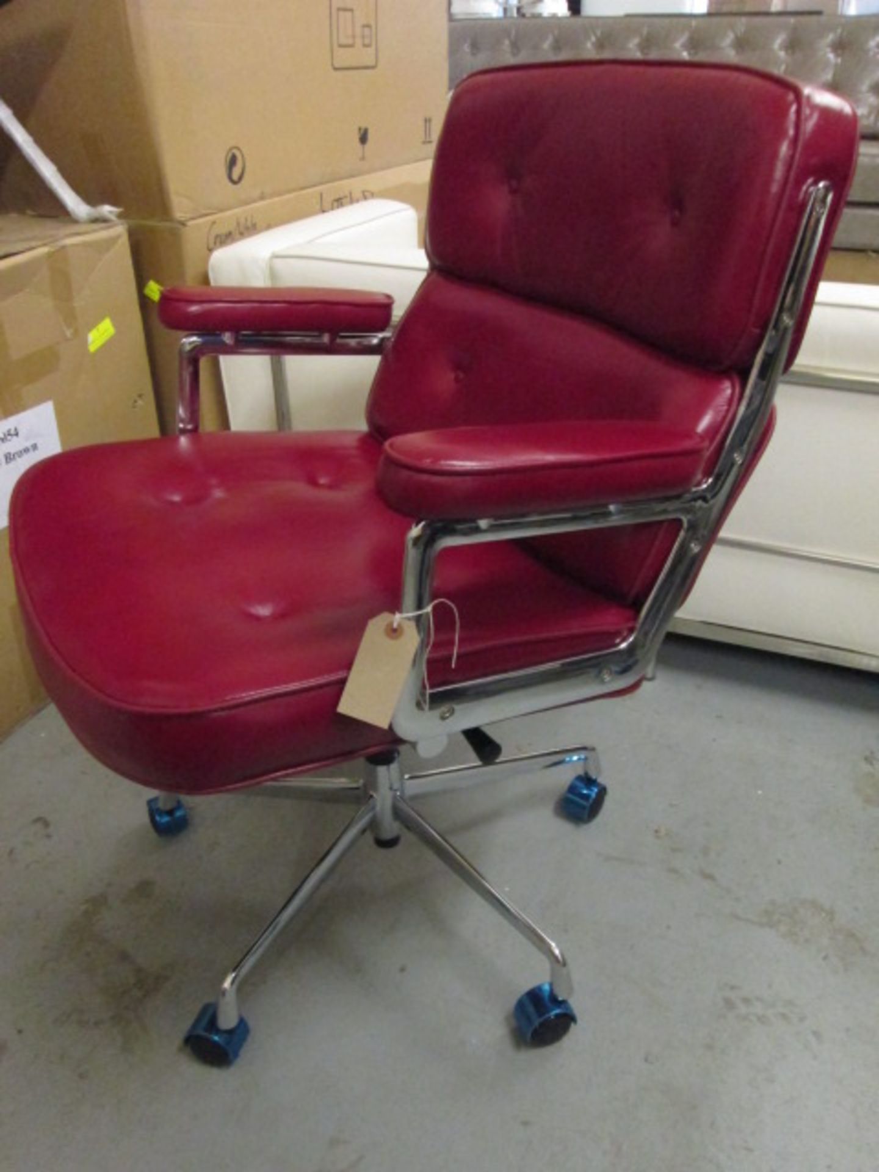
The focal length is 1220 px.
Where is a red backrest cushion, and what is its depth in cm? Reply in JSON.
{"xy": [607, 259], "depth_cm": 128.2}
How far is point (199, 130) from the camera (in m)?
1.827
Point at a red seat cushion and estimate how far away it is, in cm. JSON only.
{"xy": [251, 601], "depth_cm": 116.6}
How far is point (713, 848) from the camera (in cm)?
160.4
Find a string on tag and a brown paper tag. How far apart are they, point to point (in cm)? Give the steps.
String on tag: at (431, 633), depth ~ 111.2 cm
Brown paper tag: at (380, 671), depth ~ 105.1 cm
Difference in the image plane ~ 5.3 cm
Depth difference = 111.2 - 105.1 = 6.1 cm
Distance = sqrt(difference in the image plane**2 + depth difference**2) = sqrt(5.3**2 + 6.1**2) = 8.1 cm
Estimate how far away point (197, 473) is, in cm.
140.1
